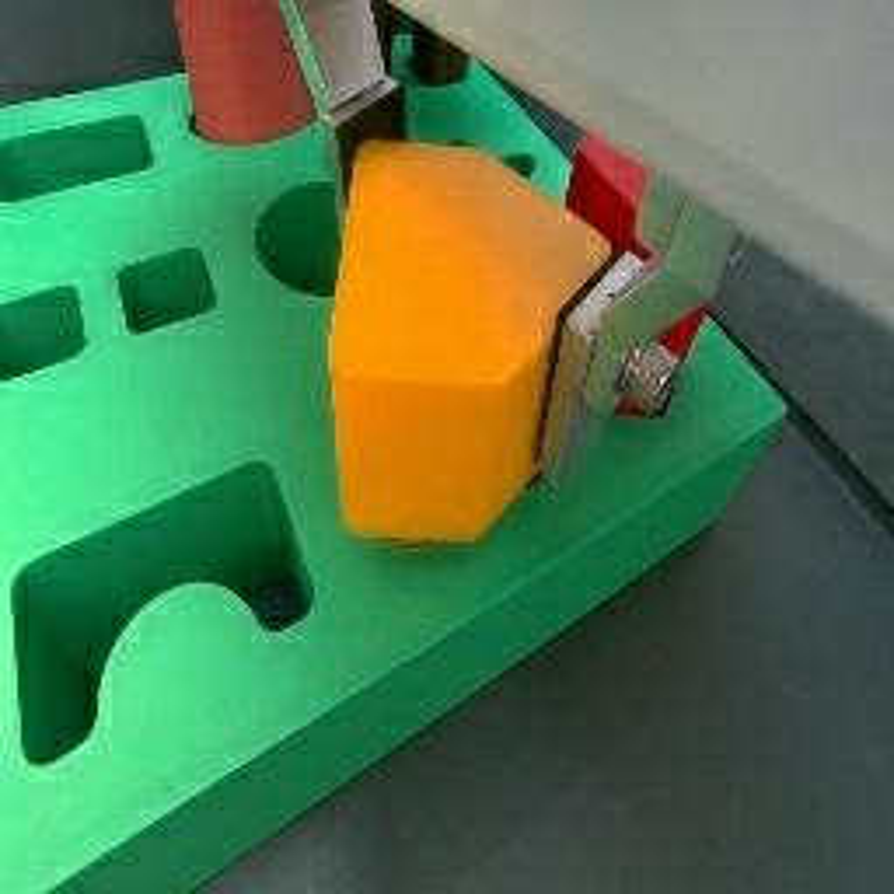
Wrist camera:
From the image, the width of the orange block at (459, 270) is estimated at 0.044 meters.
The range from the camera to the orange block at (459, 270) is 0.121 meters.
